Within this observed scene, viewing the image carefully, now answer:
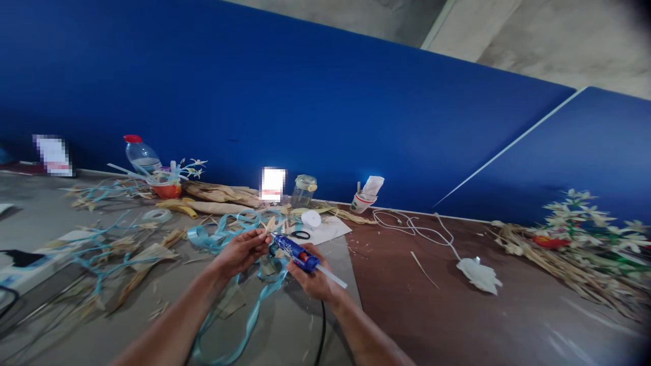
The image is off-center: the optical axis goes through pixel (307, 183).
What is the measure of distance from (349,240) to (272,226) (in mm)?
262

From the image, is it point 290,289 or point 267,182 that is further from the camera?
point 267,182

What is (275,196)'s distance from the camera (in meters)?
0.54

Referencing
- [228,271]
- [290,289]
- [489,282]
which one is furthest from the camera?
[489,282]

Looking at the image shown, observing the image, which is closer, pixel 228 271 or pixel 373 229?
pixel 228 271

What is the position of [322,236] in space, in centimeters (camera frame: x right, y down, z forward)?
(4.5, 20.7, 47.4)

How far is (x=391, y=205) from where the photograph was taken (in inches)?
25.93

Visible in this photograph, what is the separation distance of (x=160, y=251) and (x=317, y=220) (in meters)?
0.38

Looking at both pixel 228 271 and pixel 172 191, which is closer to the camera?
pixel 228 271

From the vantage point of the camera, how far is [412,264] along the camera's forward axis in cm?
44.3

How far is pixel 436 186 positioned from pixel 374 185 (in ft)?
0.86

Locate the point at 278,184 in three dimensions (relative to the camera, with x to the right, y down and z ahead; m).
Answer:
(-0.095, 0.005, 0.533)

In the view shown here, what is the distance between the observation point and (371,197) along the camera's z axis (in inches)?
21.52

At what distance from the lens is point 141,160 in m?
0.46

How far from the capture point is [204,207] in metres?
0.46

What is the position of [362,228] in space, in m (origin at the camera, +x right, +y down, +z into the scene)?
(0.183, 0.199, 0.537)

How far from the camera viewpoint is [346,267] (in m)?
0.40

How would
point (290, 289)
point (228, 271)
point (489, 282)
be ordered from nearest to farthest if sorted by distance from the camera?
point (228, 271) → point (290, 289) → point (489, 282)

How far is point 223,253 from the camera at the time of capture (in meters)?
0.29

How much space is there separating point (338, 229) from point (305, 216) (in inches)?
4.82

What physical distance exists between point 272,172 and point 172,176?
10.65 inches

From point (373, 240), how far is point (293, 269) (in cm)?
31.6

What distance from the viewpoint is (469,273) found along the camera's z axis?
0.43 meters
